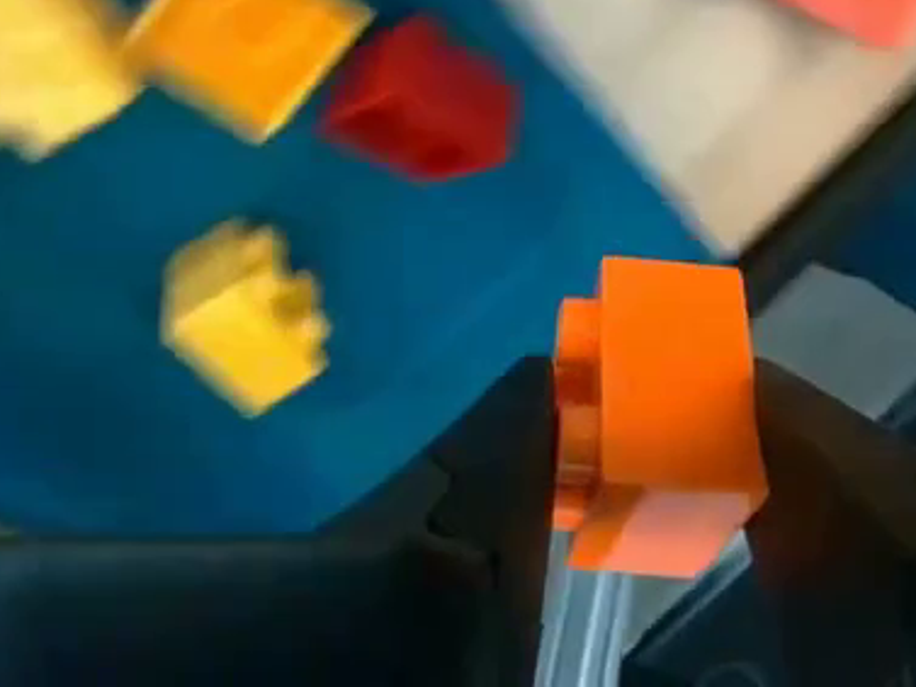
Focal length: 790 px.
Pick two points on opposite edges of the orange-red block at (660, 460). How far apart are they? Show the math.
Real size ≈ 4.2 cm
Opposite edges: (660, 263), (660, 574)
Apparent size = 574 − 263 = 311 px
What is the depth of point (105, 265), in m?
0.186
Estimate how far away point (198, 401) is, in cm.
21.0
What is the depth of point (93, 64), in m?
0.135
